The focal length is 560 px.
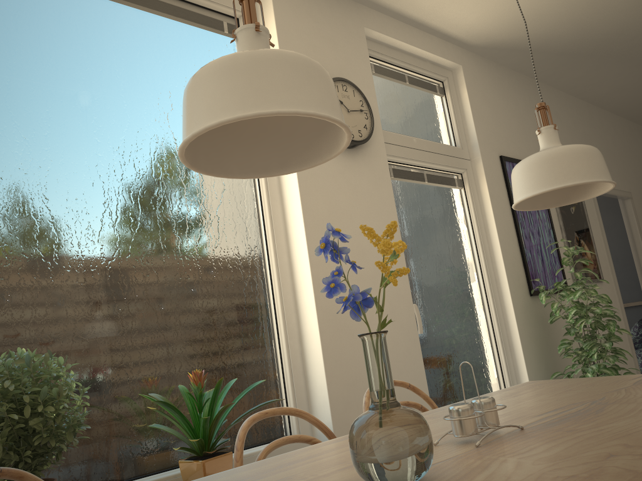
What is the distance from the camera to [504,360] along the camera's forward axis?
11.5 ft

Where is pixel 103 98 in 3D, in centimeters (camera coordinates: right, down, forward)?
(-88, -56, 224)

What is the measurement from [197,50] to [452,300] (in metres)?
2.01

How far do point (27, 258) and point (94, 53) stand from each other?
0.90 meters

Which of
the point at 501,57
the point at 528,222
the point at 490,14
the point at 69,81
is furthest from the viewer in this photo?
the point at 501,57

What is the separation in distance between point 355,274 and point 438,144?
134 cm

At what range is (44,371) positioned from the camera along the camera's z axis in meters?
1.57

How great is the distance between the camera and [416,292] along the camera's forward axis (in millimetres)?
3139

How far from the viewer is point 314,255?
2.54 meters

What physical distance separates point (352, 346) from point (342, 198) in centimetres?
73

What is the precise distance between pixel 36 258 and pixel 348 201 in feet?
4.70

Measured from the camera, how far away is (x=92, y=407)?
1.93 m

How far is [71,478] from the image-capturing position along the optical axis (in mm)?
1829

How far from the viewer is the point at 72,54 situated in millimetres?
2200

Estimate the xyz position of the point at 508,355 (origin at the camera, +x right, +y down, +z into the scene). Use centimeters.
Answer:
(119, 75, 352)

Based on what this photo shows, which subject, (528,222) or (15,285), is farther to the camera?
(528,222)

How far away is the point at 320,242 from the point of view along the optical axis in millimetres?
888

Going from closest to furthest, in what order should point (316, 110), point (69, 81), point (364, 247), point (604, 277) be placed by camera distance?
1. point (316, 110)
2. point (69, 81)
3. point (364, 247)
4. point (604, 277)

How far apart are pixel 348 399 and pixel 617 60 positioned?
12.3 ft

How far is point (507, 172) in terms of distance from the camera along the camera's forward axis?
391 centimetres

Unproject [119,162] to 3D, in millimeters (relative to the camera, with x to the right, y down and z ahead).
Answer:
(-804, -295, 2217)

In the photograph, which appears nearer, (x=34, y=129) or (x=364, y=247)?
(x=34, y=129)

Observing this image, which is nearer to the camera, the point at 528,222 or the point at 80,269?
the point at 80,269
